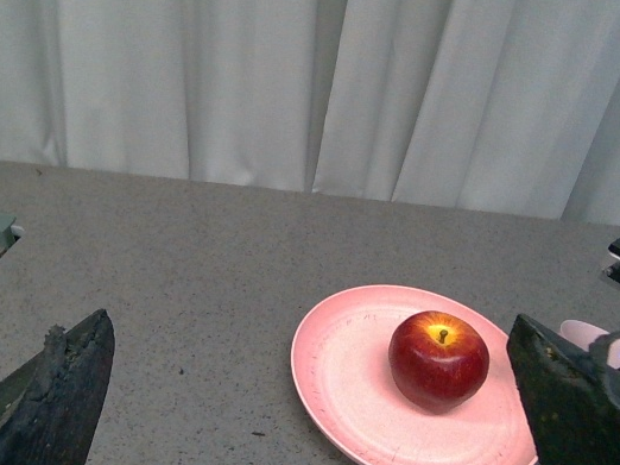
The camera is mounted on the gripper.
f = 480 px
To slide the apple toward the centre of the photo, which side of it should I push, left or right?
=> right
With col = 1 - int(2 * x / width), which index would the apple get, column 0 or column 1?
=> column 0
